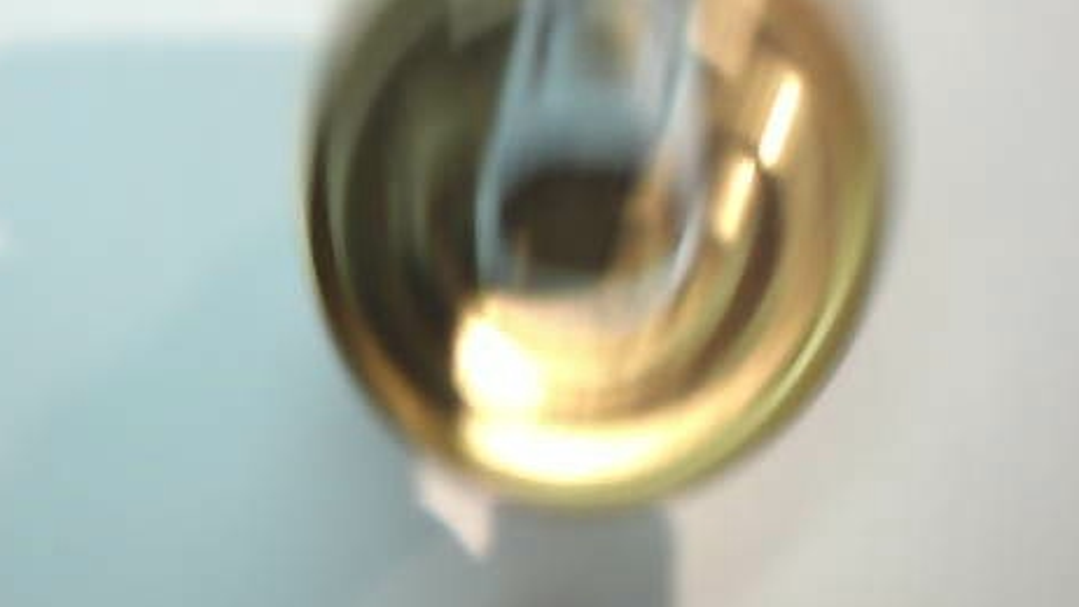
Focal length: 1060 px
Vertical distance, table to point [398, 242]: 70 millimetres
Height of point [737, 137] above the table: 69 millimetres
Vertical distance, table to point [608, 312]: 69 millimetres
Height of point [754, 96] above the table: 70 millimetres
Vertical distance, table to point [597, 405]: 69 millimetres
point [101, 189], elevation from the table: 0 millimetres
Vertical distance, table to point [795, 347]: 70 millimetres
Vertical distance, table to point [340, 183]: 71 millimetres
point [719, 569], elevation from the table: 0 millimetres
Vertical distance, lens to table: 168 millimetres
